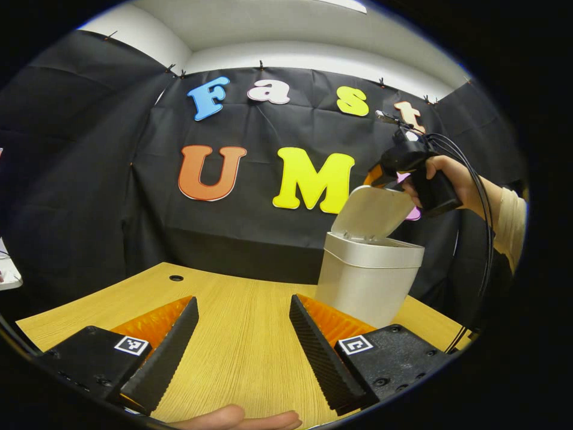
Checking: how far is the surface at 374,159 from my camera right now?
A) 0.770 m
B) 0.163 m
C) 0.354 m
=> A
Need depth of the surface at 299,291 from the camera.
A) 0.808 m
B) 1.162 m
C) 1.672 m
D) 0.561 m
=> D
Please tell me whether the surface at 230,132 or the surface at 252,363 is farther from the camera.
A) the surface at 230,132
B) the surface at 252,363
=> A
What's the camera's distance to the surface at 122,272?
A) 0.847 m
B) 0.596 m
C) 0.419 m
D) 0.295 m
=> B
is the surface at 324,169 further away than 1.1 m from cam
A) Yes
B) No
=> B
